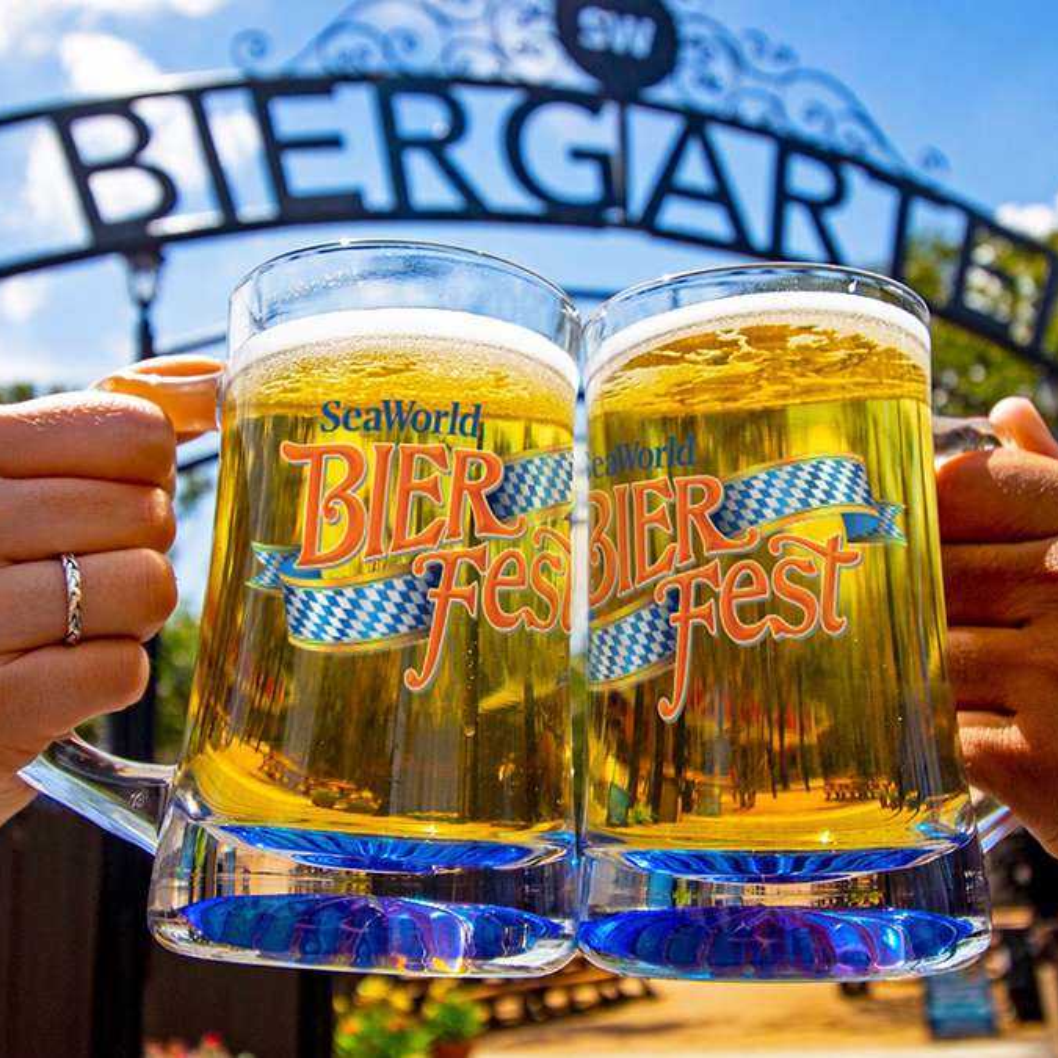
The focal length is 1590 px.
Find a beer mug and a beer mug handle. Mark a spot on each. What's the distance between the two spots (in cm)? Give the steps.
Beer mug: pixel (375, 630), depth ≈ 33.3 cm
Beer mug handle: pixel (69, 756), depth ≈ 36.5 cm
Gap in the image plane ≈ 7.9 cm
Depth gap = 36.5 − 33.3 = 3.2 cm
Distance = √(gap in the image plane² + depth gap²) = √(7.9² + 3.2²) = 8.5 cm
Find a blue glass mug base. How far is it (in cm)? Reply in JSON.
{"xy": [364, 902], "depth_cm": 32.6}
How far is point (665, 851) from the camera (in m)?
0.336
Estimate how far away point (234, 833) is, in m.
0.331
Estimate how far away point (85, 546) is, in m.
0.344
